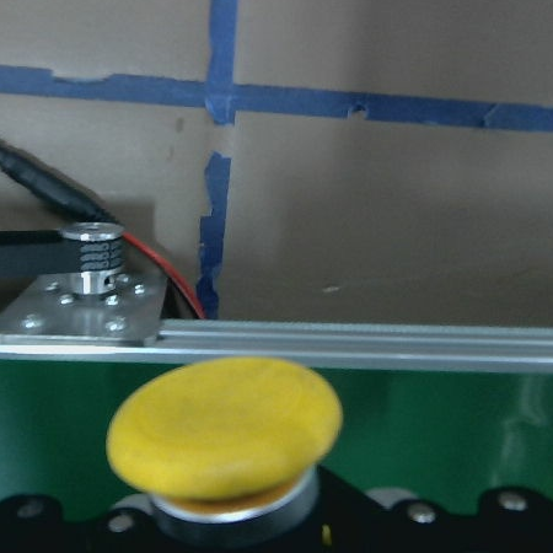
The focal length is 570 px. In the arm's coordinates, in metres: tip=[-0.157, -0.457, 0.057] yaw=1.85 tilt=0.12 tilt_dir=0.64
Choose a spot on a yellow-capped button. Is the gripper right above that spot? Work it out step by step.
Yellow-capped button: pixel (223, 429)
Spot straight below the gripper: (239, 352)
Gap right in the picture ≈ -0.012 m
Gap up in the picture ≈ 0.031 m (as if seen from straight overhead; perspective puts the point's pixel below the landing spot)
Picture right, in the arm's axes = (cos(yaw), sin(yaw)) = (cos(1.85), sin(1.85)) = (-0.276, 0.961)
Picture up, in the arm's axes = (-sin(yaw), cos(yaw)) = (-0.961, -0.276)
Move = gap right × picture right + gap up × picture up = -0.012 × (-0.276, 0.961) + 0.031 × (-0.961, -0.276) = (-0.026, -0.020) m
Goal = tip + move = (-0.157, -0.457) + (-0.026, -0.020) = (-0.183, -0.477) m
Length of the move = √((-0.026)² + (-0.020)²) = 0.033 m
Lined up (within 0.02 m)? 0.033 ≥ 0.02, so no
